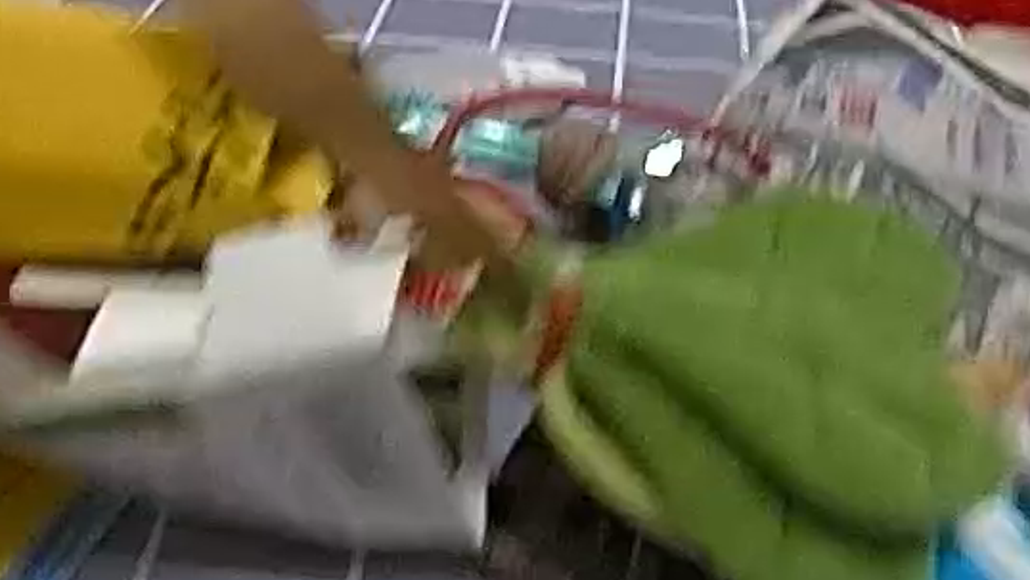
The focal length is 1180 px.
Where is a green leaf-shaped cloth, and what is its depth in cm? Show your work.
Position in the image: (753, 391)
Opposite edges: (600, 259), (969, 505)
Size in pixels = sqrt((969 - 600)**2 + (505 - 259)**2) = 443 px
Actual size ~ 6.7 cm
Depth = focal length * actual size / size in pixels = 1180 * 6.7 / 443 = 17.8 cm
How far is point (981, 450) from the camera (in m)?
0.18
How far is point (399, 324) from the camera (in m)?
0.15
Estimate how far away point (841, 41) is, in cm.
24.9
